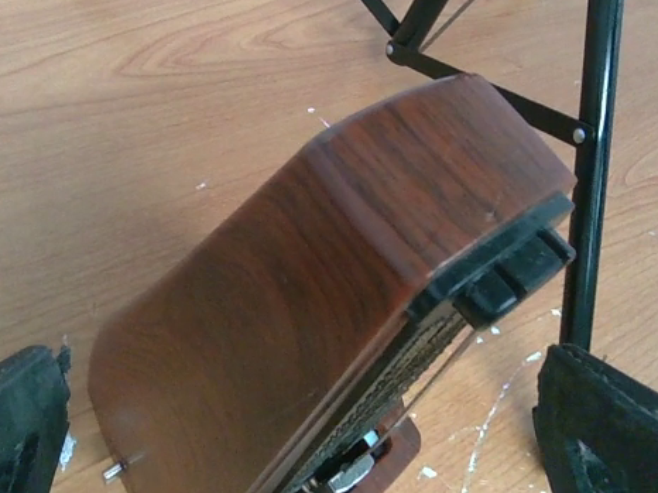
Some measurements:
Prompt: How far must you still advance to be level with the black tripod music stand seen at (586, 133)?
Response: Approximately 0.144 m

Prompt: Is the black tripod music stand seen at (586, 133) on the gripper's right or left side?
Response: Right

